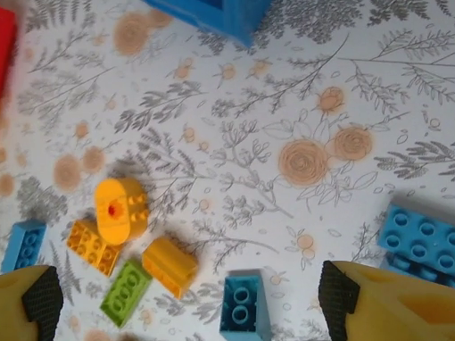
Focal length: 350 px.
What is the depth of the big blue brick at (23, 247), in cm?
39.5
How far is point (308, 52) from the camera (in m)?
0.292
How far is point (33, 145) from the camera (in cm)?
42.8
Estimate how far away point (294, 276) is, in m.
0.289
